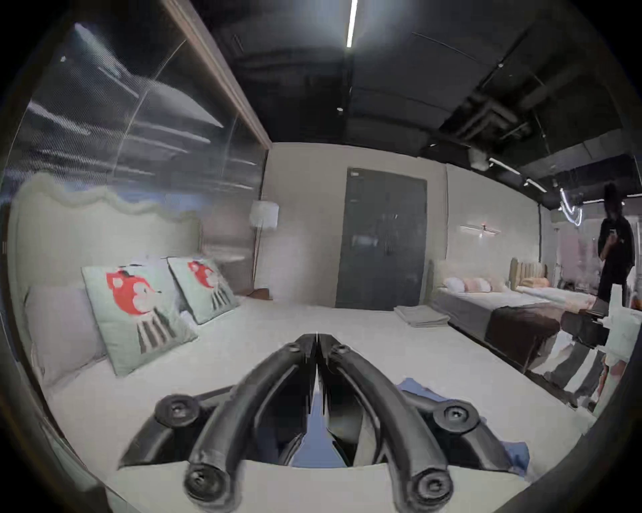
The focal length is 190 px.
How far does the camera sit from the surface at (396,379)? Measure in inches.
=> Roughly 21.5 in.
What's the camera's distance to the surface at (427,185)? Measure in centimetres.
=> Roughly 288.0 cm.
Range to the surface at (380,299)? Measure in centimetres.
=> Roughly 296.1 cm.
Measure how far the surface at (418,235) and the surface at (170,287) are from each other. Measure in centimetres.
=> Roughly 326.6 cm.
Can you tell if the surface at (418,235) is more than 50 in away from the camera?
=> Yes.
